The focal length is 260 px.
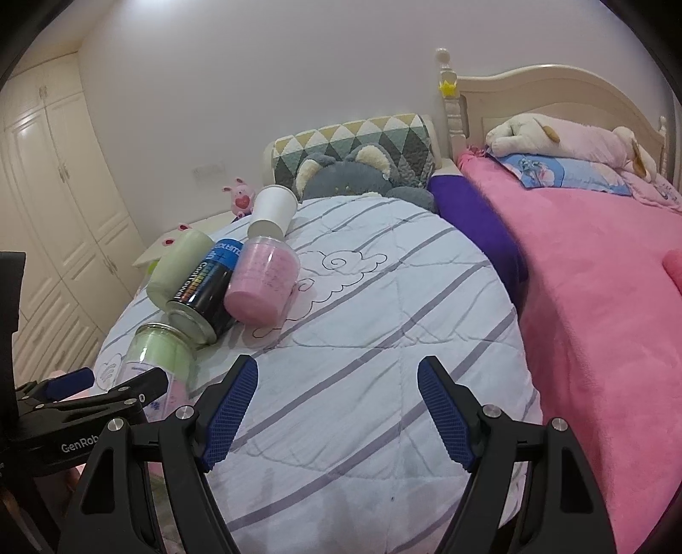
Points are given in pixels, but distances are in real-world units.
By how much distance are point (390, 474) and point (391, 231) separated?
26.7 centimetres

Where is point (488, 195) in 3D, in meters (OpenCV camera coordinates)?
(0.463, -0.294, 0.668)

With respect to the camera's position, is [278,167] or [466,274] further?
[278,167]

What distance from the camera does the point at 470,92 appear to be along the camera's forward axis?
74.3 centimetres

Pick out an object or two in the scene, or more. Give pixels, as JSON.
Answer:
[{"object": "pink bed", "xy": [597, 277]}, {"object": "jar", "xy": [162, 362]}]

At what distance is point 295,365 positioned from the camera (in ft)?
0.656

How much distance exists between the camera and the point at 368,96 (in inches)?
35.01

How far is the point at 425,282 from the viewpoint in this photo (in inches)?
9.23

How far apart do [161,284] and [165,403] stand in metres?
0.172

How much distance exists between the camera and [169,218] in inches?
59.98

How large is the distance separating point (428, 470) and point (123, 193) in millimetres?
2277

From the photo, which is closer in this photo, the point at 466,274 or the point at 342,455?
the point at 342,455

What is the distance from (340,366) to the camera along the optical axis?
189 mm

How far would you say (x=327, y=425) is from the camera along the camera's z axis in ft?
0.508

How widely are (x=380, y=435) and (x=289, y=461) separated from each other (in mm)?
60

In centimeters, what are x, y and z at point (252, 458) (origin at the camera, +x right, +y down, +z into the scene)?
(-5.6, 11.2, 14.5)

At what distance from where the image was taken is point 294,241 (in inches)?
14.10

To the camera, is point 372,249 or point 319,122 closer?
point 372,249
